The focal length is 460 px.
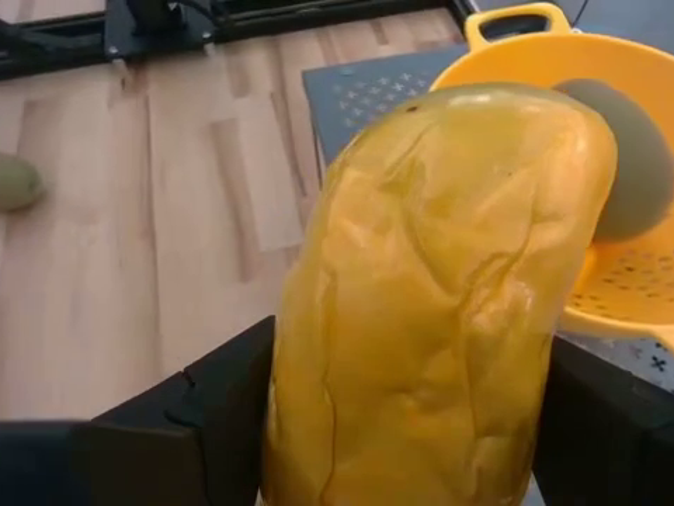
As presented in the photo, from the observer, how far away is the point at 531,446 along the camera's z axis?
79 millimetres

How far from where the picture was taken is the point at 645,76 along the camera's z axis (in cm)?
21.1

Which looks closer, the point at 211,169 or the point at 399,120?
the point at 399,120

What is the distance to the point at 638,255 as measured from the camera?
8.37 inches

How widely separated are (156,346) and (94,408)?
6.2 cm

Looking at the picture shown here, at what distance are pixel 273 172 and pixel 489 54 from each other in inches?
11.36

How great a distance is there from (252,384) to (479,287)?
0.137 ft

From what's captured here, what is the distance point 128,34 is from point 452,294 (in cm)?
60.5

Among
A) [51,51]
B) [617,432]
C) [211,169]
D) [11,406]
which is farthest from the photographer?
[51,51]

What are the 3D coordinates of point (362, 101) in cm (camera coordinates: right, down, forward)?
(1.7, -9.8, 29.7)

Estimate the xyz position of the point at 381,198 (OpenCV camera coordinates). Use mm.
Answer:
(7, -9, 74)

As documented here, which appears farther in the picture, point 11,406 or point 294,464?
point 11,406

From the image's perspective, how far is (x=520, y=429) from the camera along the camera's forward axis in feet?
0.25

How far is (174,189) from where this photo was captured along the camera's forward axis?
0.46 m

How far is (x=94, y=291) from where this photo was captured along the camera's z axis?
0.41 meters

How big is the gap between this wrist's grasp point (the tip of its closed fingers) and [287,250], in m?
0.32

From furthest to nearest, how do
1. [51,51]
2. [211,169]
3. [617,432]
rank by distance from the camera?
[51,51] > [211,169] > [617,432]

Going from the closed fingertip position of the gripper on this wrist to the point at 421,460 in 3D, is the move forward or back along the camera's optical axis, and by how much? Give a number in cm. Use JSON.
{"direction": "back", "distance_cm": 3.6}

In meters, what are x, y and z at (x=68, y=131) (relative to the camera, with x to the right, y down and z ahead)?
(-0.292, -0.132, 0.507)

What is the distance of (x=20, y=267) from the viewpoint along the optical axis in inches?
16.70

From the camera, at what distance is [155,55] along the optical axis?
1.826 ft

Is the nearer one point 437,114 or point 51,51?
point 437,114

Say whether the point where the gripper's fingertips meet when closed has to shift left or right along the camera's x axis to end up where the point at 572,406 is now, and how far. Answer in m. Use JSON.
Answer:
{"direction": "right", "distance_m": 0.024}

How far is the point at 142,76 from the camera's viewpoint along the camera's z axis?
1.794 feet

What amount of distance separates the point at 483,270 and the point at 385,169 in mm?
23

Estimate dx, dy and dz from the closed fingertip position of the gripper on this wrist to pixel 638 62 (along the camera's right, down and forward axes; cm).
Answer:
(12.8, -11.0, 10.1)

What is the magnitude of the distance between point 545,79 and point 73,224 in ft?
1.39
